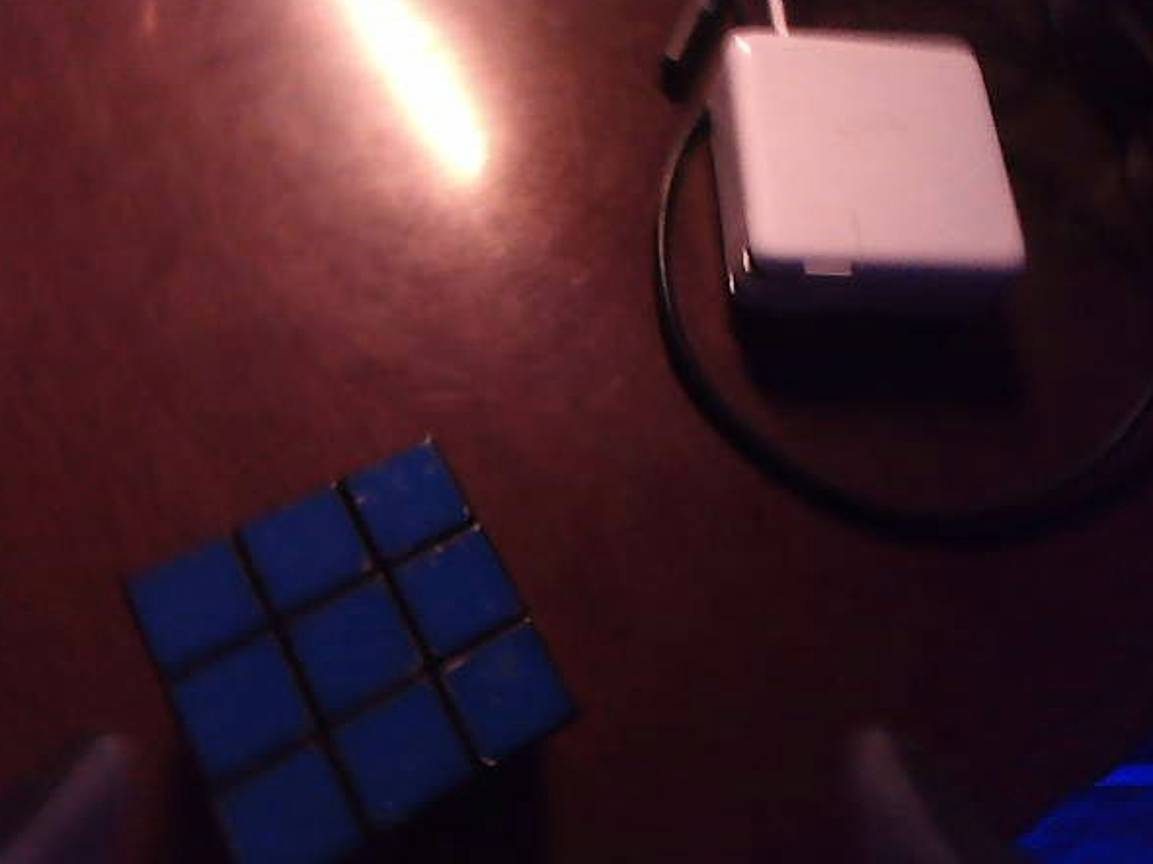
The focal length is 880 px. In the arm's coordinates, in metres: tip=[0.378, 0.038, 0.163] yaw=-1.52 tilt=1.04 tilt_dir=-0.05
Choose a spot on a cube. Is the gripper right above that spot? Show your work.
Cube: at (352, 652)
Where the gripper would land: (463, 776)
Offset right in the image ≈ -0.020 m
Offset up in the image ≈ 0.018 m
Image right, in the arm's axes = (cos(yaw), sin(yaw)) = (cos(-1.52), sin(-1.52)) = (0.051, -0.999)
Image up, in the arm's axes = (-sin(yaw), cos(yaw)) = (0.999, 0.051)
Move = offset right × image right + offset up × image up = -0.020 × (0.051, -0.999) + 0.018 × (0.999, 0.051) = (0.017, 0.021) m
Target = tip + move = (0.378, 0.038) + (0.017, 0.021) = (0.395, 0.059) m
Distance to move = √(0.017² + 0.021²) = 0.027 m
Lined up (within 0.02 m)? 0.027 ≥ 0.02, so no
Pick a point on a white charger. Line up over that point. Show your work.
White charger: at (867, 151)
Where the gripper would land: (463, 776)
Offset right in the image ≈ 0.100 m
Offset up in the image ≈ 0.165 m
Image right, in the arm's axes = (cos(yaw), sin(yaw)) = (cos(-1.52), sin(-1.52)) = (0.051, -0.999)
Image up, in the arm's axes = (-sin(yaw), cos(yaw)) = (0.999, 0.051)
Move = offset right × image right + offset up × image up = 0.100 × (0.051, -0.999) + 0.165 × (0.999, 0.051) = (0.170, -0.091) m
Target = tip + move = (0.378, 0.038) + (0.170, -0.091) = (0.548, -0.053) m
Distance to move = √(0.170² + (-0.091)²) = 0.193 m
Lined up before the move (within 0.02 m)? 0.193 ≥ 0.02, so no
